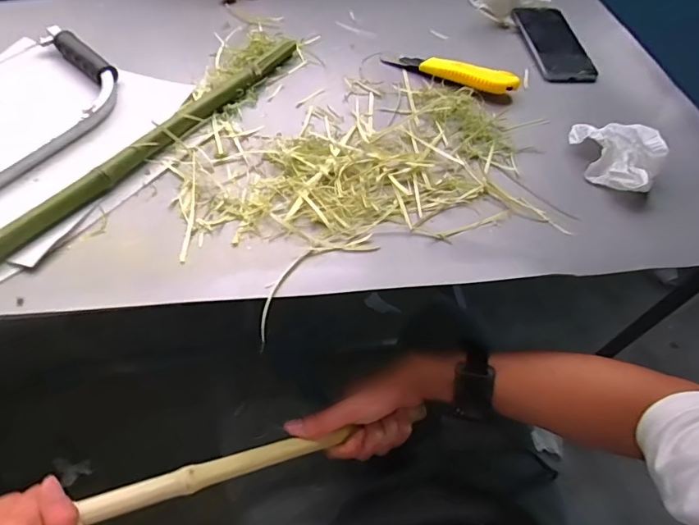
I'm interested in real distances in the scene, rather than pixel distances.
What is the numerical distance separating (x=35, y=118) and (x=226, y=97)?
0.660 feet

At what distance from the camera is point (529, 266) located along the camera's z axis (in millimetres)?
478

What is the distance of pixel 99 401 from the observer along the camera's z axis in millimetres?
1104

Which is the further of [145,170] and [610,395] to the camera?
[145,170]

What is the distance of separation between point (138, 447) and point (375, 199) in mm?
918

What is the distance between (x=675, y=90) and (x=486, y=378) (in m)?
0.494

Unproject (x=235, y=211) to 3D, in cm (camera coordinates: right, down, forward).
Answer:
(-10.8, -4.9, 45.6)

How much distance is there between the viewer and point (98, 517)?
37.8cm

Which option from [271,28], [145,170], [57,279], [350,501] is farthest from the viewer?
[271,28]

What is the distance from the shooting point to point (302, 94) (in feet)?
1.867

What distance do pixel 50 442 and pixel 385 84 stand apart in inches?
41.89

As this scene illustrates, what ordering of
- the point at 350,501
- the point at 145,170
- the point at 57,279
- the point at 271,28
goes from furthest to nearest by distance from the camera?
the point at 271,28
the point at 350,501
the point at 145,170
the point at 57,279

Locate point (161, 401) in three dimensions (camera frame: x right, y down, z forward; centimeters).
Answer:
(-43.4, 32.1, 110.3)

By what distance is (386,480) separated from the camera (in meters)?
0.572

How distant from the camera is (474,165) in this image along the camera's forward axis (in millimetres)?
516

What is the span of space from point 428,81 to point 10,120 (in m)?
0.471

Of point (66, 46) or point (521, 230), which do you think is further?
point (66, 46)

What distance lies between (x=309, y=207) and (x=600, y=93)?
1.494ft

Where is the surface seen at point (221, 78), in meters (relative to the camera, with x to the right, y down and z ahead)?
(-0.150, -0.215, 0.558)

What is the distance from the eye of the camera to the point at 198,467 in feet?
1.335

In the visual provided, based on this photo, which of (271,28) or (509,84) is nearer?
(509,84)

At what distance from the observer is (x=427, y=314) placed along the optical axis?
91.4cm

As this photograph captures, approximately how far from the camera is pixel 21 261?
39.5 centimetres
